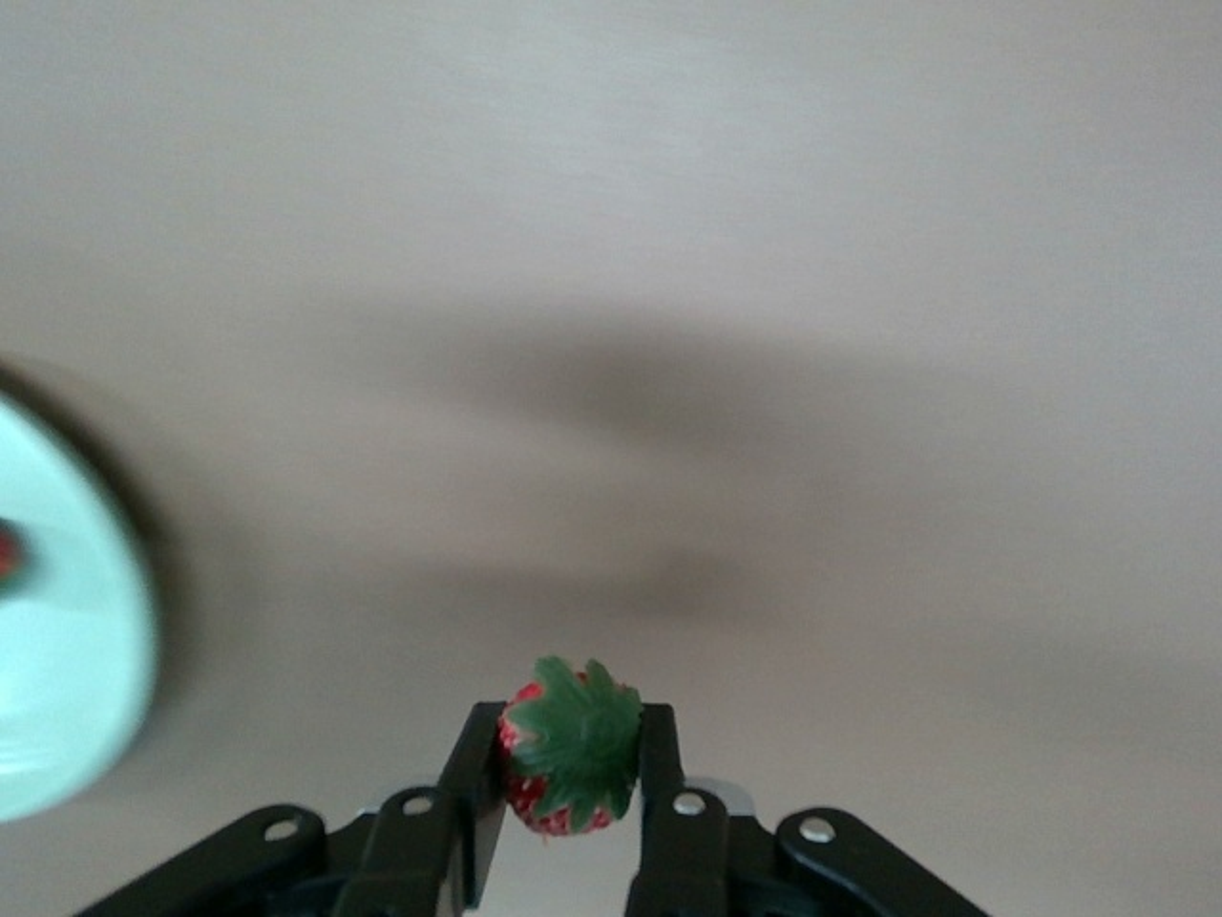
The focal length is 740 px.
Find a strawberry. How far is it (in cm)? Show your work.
Location: (569, 726)
Edges: (563, 836), (572, 668)
Size in pixels = sqrt((572 - 563)**2 + (836 - 668)**2) = 168 px
True size ~ 3.2 cm
Depth = focal length * true size / size in pixels = 740 * 3.2 / 168 = 14.1 cm
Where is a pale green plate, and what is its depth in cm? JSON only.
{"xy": [79, 612], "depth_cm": 28.2}
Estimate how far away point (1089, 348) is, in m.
0.249
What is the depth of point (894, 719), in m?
0.296
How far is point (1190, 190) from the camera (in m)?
0.233
